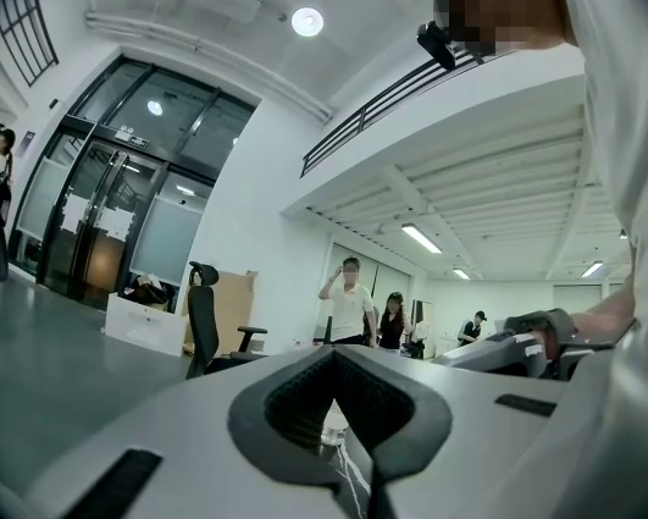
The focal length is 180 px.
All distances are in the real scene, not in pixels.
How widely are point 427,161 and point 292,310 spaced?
3067mm

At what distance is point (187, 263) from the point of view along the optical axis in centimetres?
236.6

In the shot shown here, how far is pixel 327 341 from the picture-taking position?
3.42 m

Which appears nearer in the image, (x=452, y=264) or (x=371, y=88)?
(x=371, y=88)

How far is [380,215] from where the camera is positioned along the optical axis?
305.7 centimetres

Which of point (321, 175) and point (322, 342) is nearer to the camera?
point (321, 175)

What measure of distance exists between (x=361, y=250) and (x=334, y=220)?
1105 millimetres

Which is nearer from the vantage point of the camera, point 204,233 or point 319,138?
point 204,233

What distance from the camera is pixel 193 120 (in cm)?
257.3

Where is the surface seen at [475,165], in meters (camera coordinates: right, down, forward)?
(1.547, -0.967, 1.432)

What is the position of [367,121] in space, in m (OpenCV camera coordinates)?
(0.560, -1.801, 2.024)

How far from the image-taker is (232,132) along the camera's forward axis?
118.34 inches

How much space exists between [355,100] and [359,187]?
2.13 metres

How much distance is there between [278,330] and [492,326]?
18.968 feet

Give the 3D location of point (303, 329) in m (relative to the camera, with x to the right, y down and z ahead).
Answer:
(-0.402, 1.336, 3.404)

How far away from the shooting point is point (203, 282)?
103.1 cm

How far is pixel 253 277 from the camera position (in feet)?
9.41

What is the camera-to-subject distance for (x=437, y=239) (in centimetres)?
319.0

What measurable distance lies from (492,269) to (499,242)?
1.94m

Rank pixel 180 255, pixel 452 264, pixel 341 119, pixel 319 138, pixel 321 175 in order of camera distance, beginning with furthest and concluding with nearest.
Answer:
1. pixel 452 264
2. pixel 319 138
3. pixel 341 119
4. pixel 180 255
5. pixel 321 175

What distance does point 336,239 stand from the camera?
3.90m

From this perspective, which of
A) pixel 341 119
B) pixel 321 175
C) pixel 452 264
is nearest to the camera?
pixel 321 175

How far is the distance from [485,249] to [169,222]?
584.8 cm
